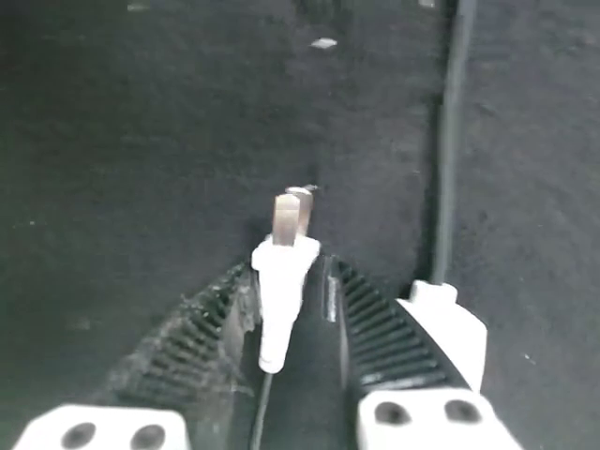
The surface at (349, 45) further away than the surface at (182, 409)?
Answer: Yes.
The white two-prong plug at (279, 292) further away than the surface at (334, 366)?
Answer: No.
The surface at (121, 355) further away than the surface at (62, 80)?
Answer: Yes.
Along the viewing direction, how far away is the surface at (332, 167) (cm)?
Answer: 12.3 cm.
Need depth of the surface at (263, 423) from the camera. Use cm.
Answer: 14.2 cm.
